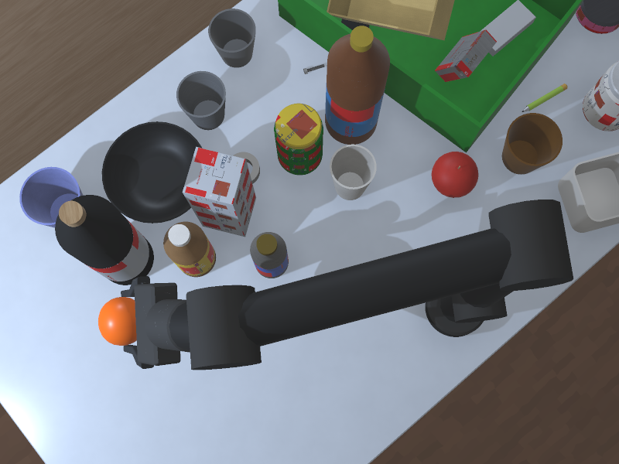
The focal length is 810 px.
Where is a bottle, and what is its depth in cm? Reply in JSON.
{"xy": [103, 239], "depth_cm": 106.4}
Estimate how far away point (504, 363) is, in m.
2.030
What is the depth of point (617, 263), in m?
2.083
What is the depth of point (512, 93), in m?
1.371
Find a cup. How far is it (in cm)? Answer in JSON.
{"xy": [233, 36], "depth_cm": 138.4}
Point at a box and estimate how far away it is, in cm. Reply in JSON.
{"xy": [466, 56], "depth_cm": 130.0}
